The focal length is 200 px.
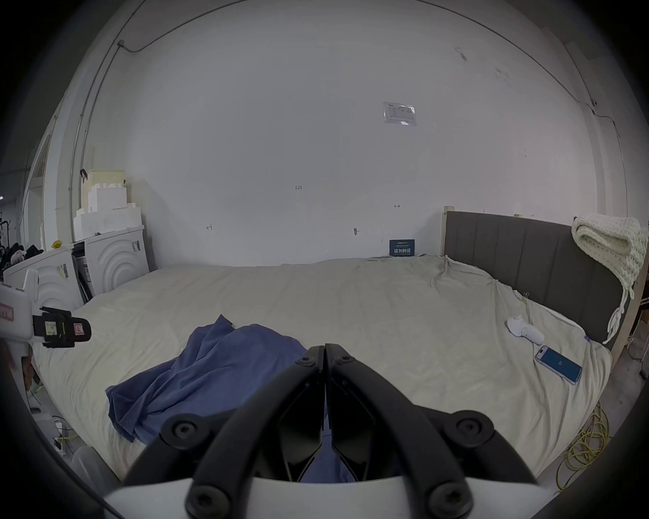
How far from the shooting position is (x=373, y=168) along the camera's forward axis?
1.120m

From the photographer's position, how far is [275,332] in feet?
1.610

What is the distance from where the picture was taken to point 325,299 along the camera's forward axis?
2.276 feet

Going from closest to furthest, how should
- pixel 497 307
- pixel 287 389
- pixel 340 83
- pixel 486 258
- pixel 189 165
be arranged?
pixel 287 389
pixel 497 307
pixel 486 258
pixel 340 83
pixel 189 165

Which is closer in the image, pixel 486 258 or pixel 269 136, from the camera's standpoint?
pixel 486 258

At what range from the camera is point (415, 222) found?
3.915ft

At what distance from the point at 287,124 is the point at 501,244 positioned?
1.308 m

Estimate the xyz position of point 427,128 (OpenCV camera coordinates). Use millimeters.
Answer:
(679, -873, 1032)

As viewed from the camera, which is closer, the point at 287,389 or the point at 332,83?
the point at 287,389

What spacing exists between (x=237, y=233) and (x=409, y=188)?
1.142 meters

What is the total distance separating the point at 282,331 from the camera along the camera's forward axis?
0.512m

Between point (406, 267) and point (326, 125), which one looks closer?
point (406, 267)

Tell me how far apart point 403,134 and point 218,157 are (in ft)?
3.985

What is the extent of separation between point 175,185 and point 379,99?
59.86 inches

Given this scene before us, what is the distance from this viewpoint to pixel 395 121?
1032 millimetres

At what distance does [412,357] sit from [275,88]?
1.554m

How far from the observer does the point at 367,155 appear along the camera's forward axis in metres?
1.100

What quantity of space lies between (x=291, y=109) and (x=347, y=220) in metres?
0.811

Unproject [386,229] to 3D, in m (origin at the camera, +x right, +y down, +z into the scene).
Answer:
(0.389, -0.187, 1.210)

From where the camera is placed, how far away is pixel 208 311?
60.4 cm

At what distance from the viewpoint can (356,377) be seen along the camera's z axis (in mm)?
71

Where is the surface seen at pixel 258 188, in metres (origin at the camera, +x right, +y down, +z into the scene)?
(-0.412, -0.438, 1.155)

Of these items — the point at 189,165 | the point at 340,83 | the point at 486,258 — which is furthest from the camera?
the point at 189,165
